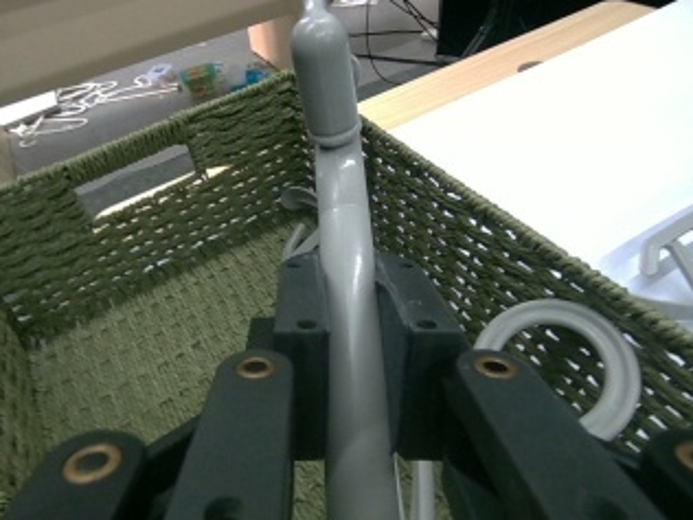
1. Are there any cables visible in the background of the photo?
Yes, there are.
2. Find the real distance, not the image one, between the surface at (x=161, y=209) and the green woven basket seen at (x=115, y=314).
8.4 centimetres
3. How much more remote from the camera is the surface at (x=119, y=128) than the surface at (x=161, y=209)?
146.0 centimetres
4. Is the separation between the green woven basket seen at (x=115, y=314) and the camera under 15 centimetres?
no
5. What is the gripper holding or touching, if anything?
A grey, tube-like plastic object.
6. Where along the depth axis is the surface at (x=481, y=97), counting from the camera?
53.6 centimetres
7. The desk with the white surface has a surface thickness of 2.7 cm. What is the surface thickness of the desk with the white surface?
The surface thickness of the desk is 2.7 cm.
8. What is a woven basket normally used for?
It is normally used for storing or carrying items.
